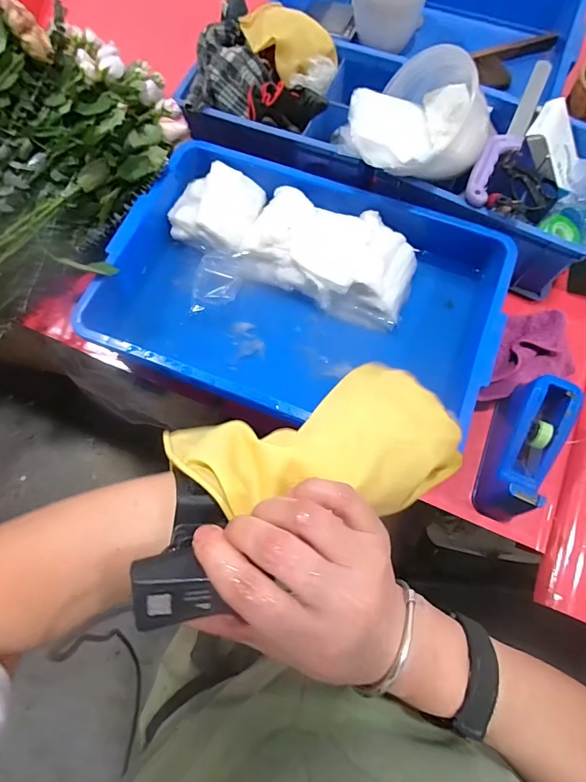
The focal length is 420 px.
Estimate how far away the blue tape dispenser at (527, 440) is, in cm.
60.8
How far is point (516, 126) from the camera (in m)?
0.684
